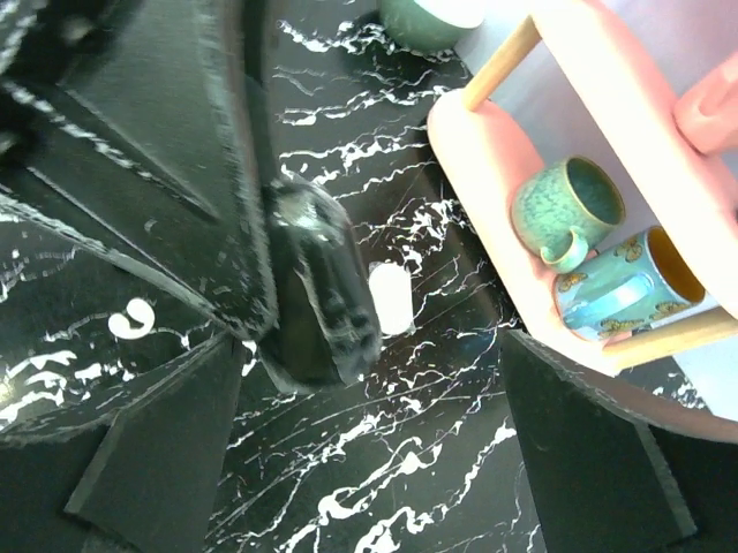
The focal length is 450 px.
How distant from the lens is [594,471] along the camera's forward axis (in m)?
0.086

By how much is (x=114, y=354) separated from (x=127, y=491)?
0.822ft

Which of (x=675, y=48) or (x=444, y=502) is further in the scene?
(x=675, y=48)

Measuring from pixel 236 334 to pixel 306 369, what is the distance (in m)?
0.024

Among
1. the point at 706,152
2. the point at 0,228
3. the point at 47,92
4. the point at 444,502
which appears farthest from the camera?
the point at 706,152

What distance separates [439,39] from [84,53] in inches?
23.03

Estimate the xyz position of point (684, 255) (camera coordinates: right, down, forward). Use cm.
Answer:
(24.6, -2.1, 35.3)

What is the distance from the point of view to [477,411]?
0.421 m

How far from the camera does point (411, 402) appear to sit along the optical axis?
0.390m

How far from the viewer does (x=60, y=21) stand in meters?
0.087

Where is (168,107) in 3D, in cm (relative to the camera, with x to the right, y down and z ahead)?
(-4.6, -3.9, 10.2)

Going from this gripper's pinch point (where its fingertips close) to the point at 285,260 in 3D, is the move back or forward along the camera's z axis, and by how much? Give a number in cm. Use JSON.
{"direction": "back", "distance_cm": 2.5}

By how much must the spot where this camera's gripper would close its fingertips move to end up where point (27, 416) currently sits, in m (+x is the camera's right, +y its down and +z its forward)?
(-0.201, 0.060, 0.112)

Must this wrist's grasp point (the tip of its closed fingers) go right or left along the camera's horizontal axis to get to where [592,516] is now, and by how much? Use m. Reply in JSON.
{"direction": "right", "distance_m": 0.044}

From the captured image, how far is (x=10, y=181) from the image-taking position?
0.100 m

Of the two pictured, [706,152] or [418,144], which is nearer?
[706,152]

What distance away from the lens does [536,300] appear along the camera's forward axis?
0.488 metres

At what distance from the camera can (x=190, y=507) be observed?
0.350 feet

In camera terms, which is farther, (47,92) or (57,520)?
(47,92)

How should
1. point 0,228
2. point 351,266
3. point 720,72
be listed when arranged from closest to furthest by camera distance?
point 351,266 < point 0,228 < point 720,72

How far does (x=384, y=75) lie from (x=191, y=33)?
0.526 metres

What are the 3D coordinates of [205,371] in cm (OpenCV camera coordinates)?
(-4.3, 2.3, 11.6)

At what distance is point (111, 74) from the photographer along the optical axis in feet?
0.322

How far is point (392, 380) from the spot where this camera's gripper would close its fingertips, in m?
0.251

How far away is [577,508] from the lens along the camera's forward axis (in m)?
0.094

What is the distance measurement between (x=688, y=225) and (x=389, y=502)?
0.320 metres

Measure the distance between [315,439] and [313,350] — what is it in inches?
8.91
